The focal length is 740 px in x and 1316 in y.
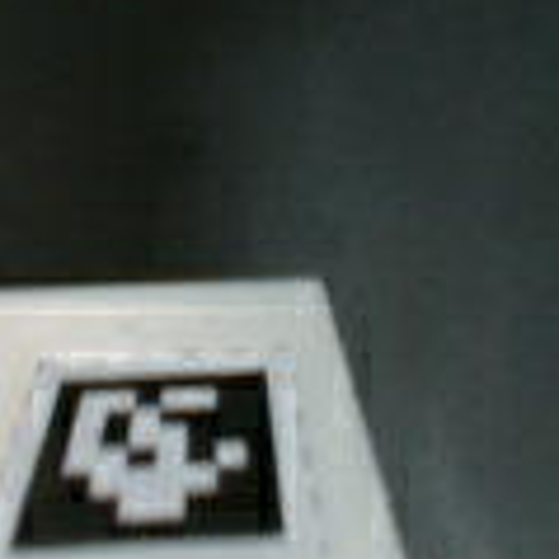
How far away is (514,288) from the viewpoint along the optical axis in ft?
0.452

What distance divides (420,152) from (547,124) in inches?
0.87

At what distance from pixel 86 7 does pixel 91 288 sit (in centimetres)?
2.8

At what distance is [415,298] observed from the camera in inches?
5.36

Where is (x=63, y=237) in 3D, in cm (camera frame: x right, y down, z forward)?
(-3.8, -0.4, 12.8)

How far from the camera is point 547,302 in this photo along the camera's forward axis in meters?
0.139

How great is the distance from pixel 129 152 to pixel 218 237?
0.058 ft

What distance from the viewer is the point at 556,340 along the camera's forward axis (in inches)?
5.53

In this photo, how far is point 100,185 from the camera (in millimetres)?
127

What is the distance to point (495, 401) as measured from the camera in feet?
0.464

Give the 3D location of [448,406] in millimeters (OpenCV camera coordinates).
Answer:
(31, 13, 141)

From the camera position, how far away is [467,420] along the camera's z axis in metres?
0.142

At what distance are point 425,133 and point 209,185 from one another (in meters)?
0.038

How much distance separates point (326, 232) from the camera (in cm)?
13.2

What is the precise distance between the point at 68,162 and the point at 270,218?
36 mm

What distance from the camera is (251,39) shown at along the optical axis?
0.125m

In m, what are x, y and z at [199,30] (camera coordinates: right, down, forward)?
(-0.013, -0.024, 0.124)

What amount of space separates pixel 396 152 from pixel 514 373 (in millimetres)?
33
